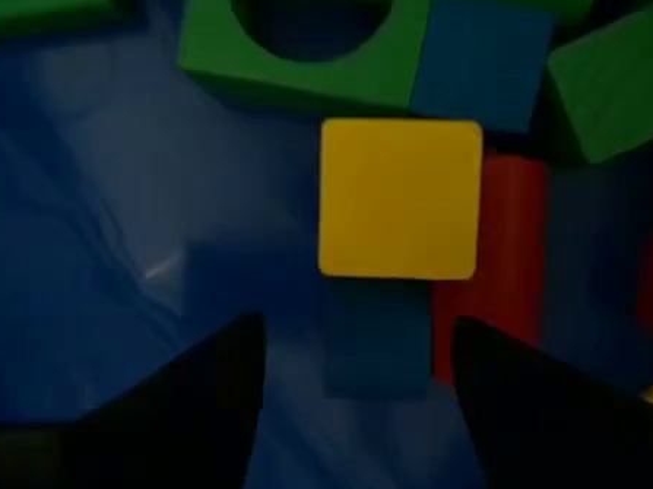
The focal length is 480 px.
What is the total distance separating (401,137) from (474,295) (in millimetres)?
48

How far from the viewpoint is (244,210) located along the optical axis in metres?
0.149

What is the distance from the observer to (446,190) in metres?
0.092

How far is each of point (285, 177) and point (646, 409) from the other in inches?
4.30

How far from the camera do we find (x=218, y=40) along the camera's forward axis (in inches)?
4.57

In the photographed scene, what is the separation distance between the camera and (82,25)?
14.5 cm

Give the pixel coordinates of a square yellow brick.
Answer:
(399, 197)

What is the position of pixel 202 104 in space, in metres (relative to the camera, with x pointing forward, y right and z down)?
(0.147, -0.039, -0.043)

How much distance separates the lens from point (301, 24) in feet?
0.462

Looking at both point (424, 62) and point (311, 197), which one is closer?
point (424, 62)

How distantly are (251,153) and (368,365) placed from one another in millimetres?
73

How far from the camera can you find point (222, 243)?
0.495 ft

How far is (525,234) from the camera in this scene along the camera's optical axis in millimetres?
117

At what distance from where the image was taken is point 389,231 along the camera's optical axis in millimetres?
93

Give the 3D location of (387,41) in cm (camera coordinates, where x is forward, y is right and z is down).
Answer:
(11.5, 1.5, -4.9)

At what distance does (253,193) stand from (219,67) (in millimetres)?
42

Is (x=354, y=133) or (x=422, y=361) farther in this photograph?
(x=422, y=361)

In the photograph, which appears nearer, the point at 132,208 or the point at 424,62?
the point at 424,62
